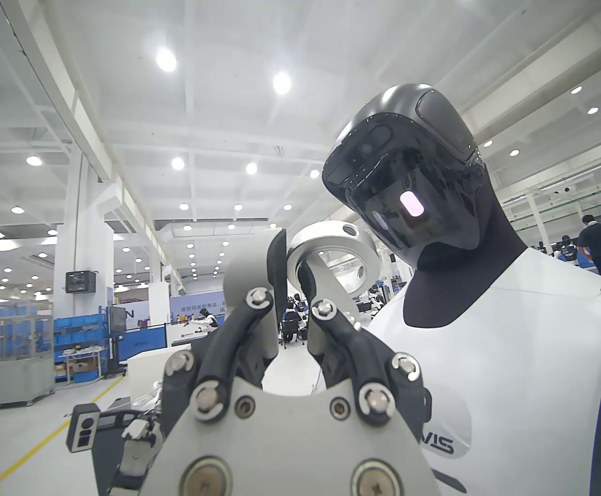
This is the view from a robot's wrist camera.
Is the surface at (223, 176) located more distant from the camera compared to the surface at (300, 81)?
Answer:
yes
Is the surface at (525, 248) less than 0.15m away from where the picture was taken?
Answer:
no
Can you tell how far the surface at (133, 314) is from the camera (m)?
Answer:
Around 6.24m.
